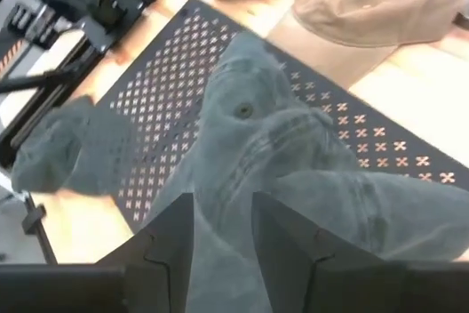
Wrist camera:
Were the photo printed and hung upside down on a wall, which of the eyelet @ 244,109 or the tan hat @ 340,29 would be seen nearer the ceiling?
The eyelet

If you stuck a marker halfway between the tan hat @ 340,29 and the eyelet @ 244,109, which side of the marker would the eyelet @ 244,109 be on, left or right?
Left

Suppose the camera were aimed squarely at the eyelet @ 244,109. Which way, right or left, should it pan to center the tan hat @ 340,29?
Right

